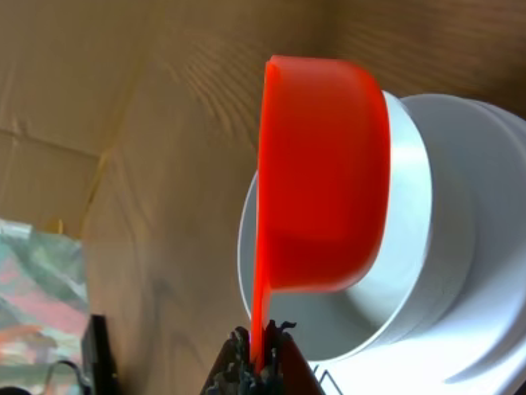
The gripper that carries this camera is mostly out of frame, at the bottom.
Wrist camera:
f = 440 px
**How far is the scoop at <324, 157> laterally from where the fingertips are (cm)?**
Right: 1.7 centimeters.

**For the next grasp on the scale at <419, 391>, shift left or shift right?
[a] left
[b] right**
b

**From the tips of the fingers, how far forward along the approach axis is the scoop at <324, 157> (cm)?**
2.0 centimeters.

**Distance the end effector must still advance to draw even with the scale at <419, 391>?
[a] 29.3 centimeters
[b] 14.9 centimeters
[c] 7.5 centimeters
[d] 3.8 centimeters**
c

